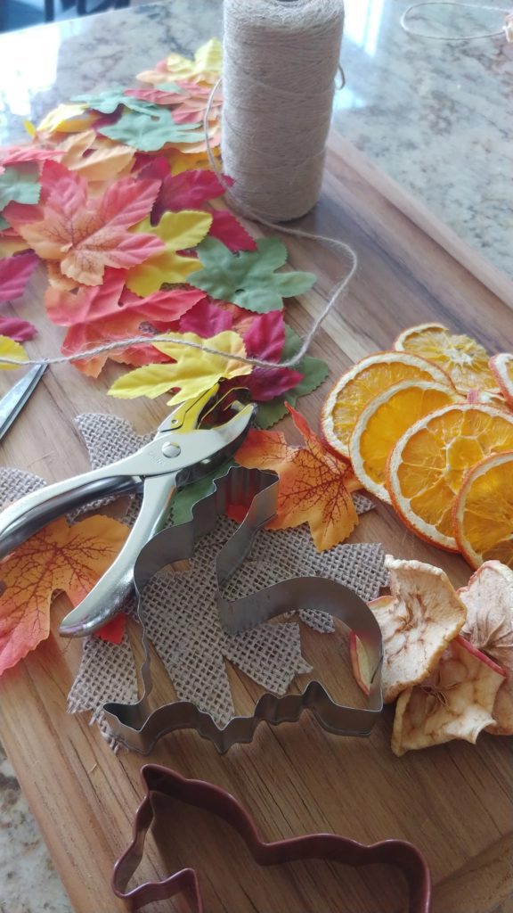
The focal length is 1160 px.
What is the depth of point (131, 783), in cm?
36.8
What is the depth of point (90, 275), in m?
0.480
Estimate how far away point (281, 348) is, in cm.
46.5
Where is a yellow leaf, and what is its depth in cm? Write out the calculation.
Location: (185, 368)
Edges: (109, 393), (244, 348)
Apparent size = √((244 - 109)² + (393 - 348)²) = 142 px
Physical size ≈ 5.5 cm
Depth = focal length · physical size / apparent size = 1160 · 5.5 / 142 = 44.9 cm
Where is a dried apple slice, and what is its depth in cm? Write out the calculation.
Location: (411, 624)
Edges: (385, 701), (435, 568)
Apparent size = √((435 - 385)² + (701 - 568)²) = 142 px
Physical size ≈ 4.7 cm
Depth = focal length · physical size / apparent size = 1160 · 4.7 / 142 = 38.4 cm
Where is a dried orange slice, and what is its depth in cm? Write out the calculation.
Location: (368, 389)
Edges: (321, 425), (418, 356)
Apparent size = √((418 - 321)² + (425 - 356)²) = 119 px
Physical size ≈ 4.6 cm
Depth = focal length · physical size / apparent size = 1160 · 4.6 / 119 = 44.8 cm
